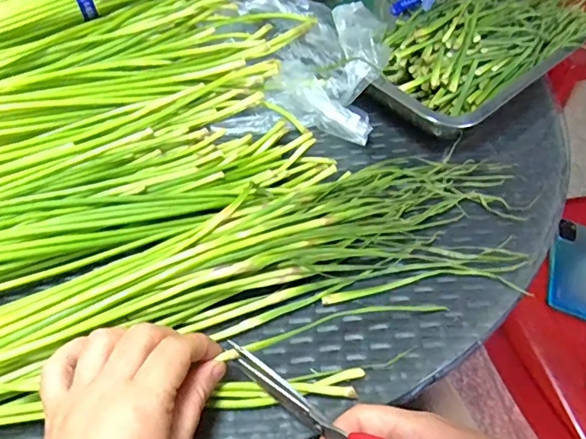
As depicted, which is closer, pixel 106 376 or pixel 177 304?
pixel 106 376

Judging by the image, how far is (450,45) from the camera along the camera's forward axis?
0.488 m

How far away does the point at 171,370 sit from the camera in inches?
11.33

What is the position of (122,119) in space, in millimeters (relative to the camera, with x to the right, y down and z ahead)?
(-157, -93, 485)

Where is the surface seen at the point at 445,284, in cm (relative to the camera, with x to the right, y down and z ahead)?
(12.2, 5.2, 40.6)

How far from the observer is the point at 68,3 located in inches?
21.64

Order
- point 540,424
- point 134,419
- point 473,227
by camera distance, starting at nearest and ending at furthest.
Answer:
point 134,419, point 473,227, point 540,424

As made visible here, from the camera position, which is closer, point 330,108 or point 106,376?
point 106,376

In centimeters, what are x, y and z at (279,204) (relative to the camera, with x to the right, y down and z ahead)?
(-1.1, -1.2, 41.2)

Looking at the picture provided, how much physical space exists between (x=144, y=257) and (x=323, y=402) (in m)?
0.163

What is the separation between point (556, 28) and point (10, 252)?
57.8 cm

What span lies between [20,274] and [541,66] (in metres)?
0.515

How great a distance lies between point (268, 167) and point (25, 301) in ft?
0.719

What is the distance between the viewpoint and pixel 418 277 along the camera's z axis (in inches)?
16.05

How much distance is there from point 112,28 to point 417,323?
1.319 feet

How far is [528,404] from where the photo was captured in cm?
63.6

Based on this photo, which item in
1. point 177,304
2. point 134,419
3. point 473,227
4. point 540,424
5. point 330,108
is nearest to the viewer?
point 134,419

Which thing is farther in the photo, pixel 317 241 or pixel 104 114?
pixel 104 114

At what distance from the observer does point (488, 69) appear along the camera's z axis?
1.655 feet

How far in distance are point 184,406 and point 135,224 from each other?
0.172m

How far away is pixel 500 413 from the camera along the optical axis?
1.010 m

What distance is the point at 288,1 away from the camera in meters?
0.568

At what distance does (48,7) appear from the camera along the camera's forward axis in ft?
1.803
